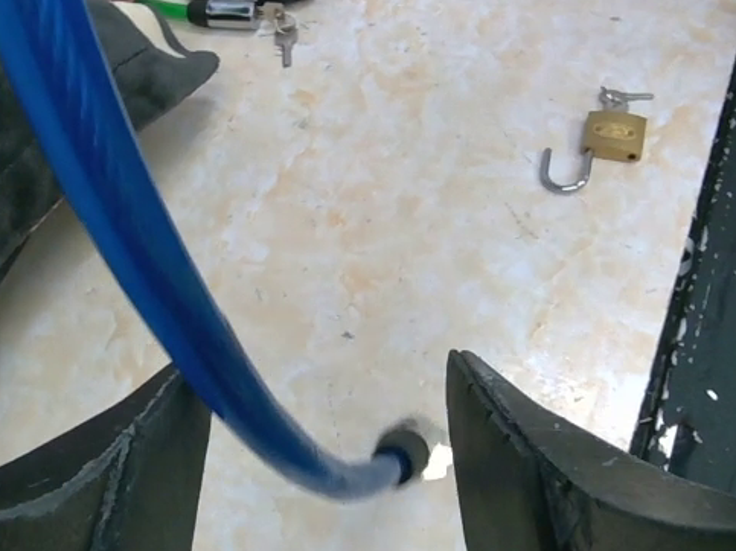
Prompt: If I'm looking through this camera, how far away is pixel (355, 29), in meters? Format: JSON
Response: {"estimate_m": 0.521}

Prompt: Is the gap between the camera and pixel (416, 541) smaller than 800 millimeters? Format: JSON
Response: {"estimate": true}

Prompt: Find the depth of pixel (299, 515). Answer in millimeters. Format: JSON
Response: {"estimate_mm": 348}

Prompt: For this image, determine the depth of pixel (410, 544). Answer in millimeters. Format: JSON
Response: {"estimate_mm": 337}

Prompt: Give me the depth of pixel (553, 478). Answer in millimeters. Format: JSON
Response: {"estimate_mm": 81}

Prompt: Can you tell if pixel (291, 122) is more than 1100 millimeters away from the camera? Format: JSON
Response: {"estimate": false}

